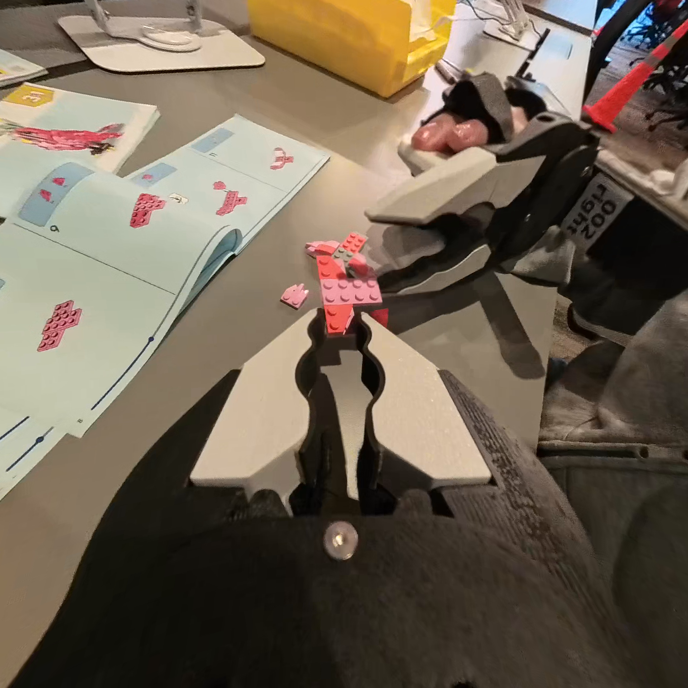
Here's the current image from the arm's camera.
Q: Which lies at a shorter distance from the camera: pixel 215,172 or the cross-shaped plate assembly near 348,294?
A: the cross-shaped plate assembly near 348,294
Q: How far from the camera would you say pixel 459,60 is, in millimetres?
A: about 650 millimetres
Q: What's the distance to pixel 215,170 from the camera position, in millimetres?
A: about 284 millimetres
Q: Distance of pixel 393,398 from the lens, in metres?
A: about 0.085 metres
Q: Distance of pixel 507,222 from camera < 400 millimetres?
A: yes
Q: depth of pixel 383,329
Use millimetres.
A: about 117 millimetres
